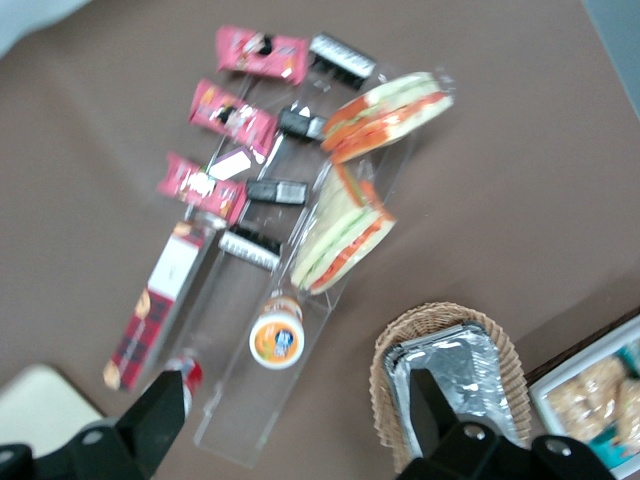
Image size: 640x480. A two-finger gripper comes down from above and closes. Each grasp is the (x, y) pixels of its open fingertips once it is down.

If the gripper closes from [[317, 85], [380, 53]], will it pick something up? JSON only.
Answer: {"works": true}

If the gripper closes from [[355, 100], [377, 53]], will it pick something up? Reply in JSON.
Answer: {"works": false, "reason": "blocked"}

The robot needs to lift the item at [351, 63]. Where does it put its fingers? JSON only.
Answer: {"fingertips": [[312, 80], [374, 50]]}

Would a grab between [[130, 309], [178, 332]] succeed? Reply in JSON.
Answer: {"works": true}

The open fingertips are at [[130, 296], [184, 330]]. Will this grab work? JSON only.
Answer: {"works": true}

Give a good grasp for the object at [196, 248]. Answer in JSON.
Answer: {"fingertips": [[140, 293], [183, 314]]}

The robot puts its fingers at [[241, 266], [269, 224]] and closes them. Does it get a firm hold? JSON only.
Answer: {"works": true}

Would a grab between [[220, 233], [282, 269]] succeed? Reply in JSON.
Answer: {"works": false, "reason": "blocked"}

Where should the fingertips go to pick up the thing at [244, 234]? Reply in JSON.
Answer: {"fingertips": [[246, 264], [264, 226]]}

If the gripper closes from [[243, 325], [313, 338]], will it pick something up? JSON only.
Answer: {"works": true}

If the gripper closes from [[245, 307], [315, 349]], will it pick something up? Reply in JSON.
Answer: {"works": true}

